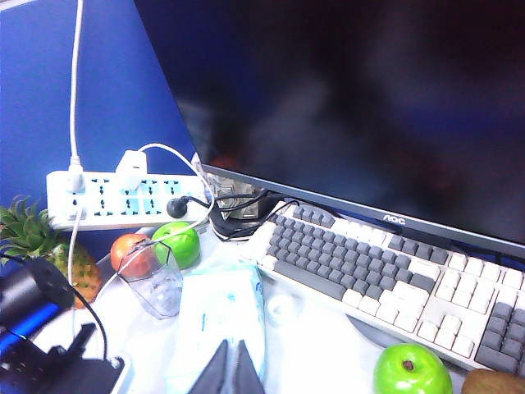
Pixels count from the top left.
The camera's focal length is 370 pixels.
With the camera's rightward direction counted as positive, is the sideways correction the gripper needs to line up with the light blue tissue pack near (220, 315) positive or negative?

negative

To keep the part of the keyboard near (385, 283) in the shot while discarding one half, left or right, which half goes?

left

